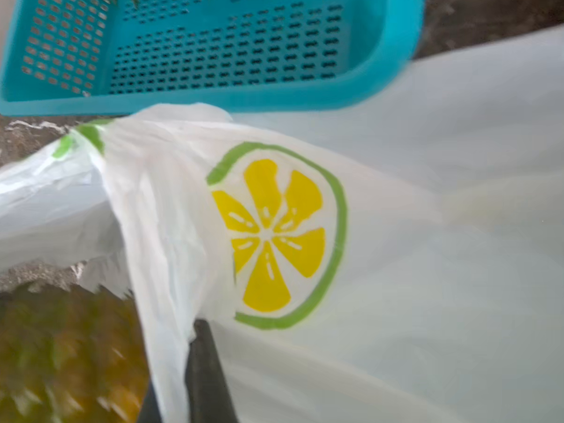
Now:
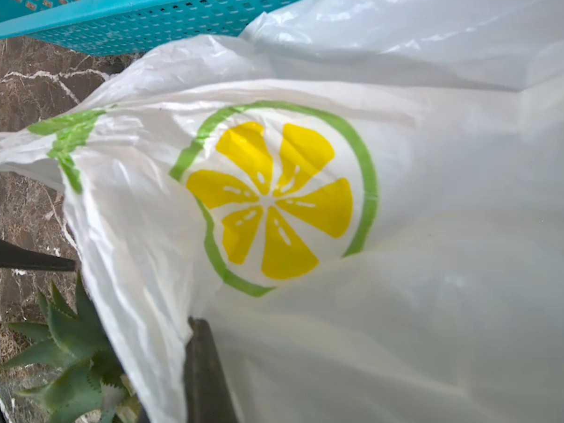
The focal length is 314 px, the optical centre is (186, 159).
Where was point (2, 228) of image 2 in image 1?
[18, 275]
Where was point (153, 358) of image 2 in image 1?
moved
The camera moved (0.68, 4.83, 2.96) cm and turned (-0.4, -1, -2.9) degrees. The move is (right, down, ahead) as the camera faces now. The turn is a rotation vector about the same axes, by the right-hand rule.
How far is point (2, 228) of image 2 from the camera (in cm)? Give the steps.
Same point in image 1: (18, 275)
Lens distortion: small, but non-square pixels can throw off triangulation
Depth ≈ 39.3 cm
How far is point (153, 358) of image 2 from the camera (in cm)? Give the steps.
Same point in image 1: it moved, so can't triangulate
Depth ≈ 7.5 cm
